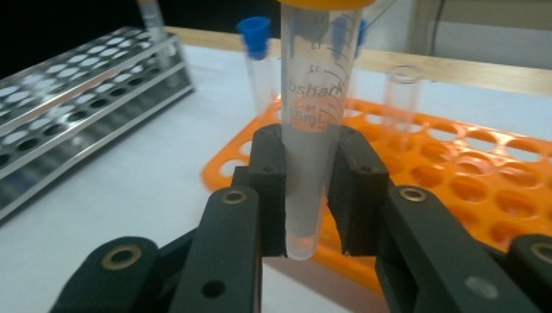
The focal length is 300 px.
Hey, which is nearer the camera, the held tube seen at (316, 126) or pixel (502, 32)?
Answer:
the held tube seen at (316, 126)
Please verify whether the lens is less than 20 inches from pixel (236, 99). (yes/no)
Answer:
yes
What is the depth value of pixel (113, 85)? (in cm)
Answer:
31.8 centimeters
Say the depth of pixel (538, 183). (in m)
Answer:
0.163 meters
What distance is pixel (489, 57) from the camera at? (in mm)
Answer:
1378 millimeters
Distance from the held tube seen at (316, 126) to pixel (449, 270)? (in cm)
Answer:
4.2 centimeters
